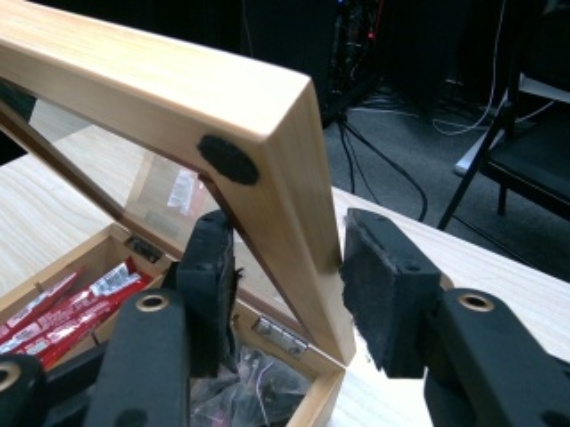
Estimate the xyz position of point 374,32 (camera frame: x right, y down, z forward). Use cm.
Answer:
(44.4, -90.2, 195.8)

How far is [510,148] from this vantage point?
1015 millimetres

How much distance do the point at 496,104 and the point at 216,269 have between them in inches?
85.03

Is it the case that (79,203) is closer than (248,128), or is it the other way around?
(248,128)

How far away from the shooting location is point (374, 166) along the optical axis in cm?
167.0

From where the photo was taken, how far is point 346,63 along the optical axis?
1.89 m

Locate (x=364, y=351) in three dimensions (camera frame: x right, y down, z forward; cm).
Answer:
(6.7, 11.9, 33.8)

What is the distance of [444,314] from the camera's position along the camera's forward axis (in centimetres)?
6.9

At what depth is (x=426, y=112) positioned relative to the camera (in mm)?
1732

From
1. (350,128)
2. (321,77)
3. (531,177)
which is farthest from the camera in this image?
(350,128)

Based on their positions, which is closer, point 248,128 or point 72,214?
point 248,128

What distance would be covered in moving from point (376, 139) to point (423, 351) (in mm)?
1844

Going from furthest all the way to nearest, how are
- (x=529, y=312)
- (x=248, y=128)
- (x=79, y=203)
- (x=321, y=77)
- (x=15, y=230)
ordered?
(x=321, y=77) → (x=79, y=203) → (x=15, y=230) → (x=529, y=312) → (x=248, y=128)

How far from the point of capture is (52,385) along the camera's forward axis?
57mm

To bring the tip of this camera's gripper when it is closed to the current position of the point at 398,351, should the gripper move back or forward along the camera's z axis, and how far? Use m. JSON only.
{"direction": "back", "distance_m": 0.035}

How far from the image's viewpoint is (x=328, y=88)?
1761mm

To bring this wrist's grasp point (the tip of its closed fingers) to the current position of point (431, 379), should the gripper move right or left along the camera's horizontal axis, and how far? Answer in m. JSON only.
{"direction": "right", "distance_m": 0.027}

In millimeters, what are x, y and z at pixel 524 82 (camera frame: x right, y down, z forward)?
(955, -526, 1617)

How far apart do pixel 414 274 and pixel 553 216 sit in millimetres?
1711

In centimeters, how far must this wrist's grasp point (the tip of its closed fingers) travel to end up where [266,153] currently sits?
5.6

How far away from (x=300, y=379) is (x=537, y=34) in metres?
0.92

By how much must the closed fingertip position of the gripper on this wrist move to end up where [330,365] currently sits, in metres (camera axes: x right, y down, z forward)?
(0.028, 0.090, 0.134)

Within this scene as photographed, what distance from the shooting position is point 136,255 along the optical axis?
12.26 inches

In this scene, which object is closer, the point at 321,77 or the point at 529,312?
the point at 529,312

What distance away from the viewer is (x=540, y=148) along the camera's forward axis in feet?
3.32

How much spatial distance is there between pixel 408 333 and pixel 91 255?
0.978 ft
